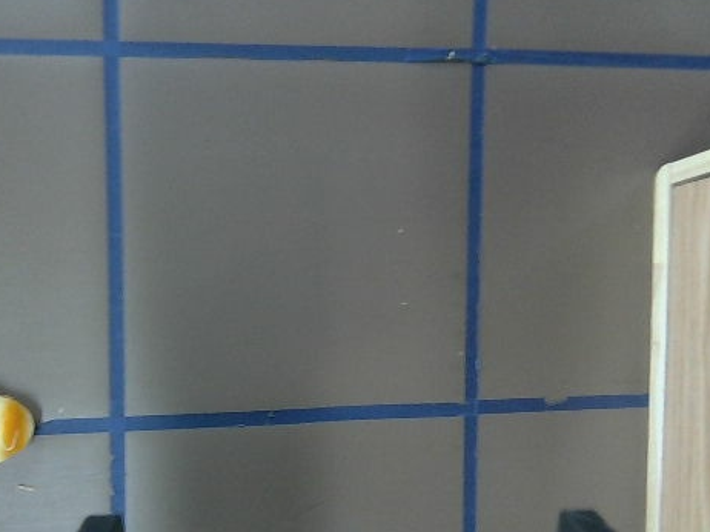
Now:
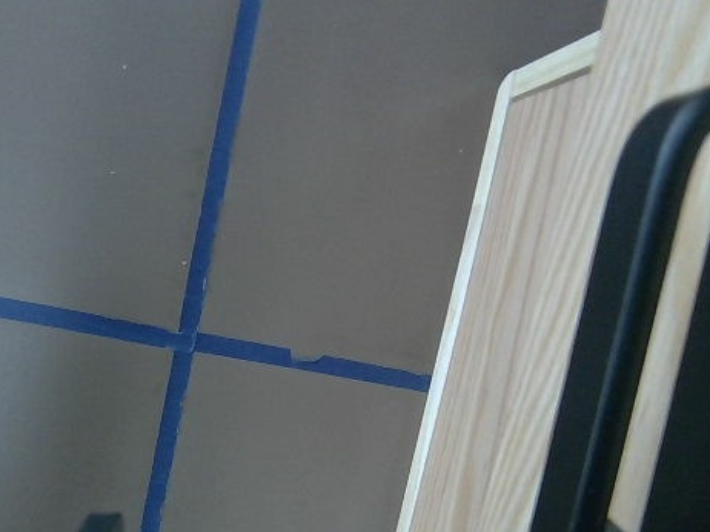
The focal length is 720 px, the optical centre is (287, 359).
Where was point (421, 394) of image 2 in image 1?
[643, 409]
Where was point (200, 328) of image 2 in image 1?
[479, 396]
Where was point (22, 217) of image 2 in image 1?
[349, 348]
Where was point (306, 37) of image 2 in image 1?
[513, 179]
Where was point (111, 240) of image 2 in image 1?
[410, 349]
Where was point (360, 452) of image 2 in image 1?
[609, 461]
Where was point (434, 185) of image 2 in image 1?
[621, 257]
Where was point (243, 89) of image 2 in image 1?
[478, 225]
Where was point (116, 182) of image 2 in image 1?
[406, 309]
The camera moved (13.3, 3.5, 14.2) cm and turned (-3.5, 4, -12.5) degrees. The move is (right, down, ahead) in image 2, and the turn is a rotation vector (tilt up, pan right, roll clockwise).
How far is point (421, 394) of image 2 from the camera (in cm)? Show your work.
Match in image 1: (643, 409)
Lens distortion: small
Corrected for the turn = (643, 409) rotated by (3.5, -4, 12.5) degrees = (567, 432)
Shift in x = 567 − 421 = 146 px
Pixels from centre = 567 − 287 = 280 px
Depth = (focal length × move right − pixels from centre × move ahead) / shift = (720 × 13.3 − 280 × 14.2) / 146 = (9576 − 3976) / 146 = 5600 / 146 = 38.4 cm
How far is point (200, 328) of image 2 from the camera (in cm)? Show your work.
Match in image 1: (479, 396)
Lens distortion: small
Corrected for the turn = (479, 396) rotated by (3.5, -4, 12.5) degrees = (418, 387)
Shift in x = 418 − 200 = 218 px
Pixels from centre = 418 − 287 = 131 px
Depth = (focal length × move right − pixels from centre × move ahead) / shift = (720 × 13.3 − 131 × 14.2) / 218 = (9576 − 1860.2) / 218 = 7715.8 / 218 = 35.4 cm
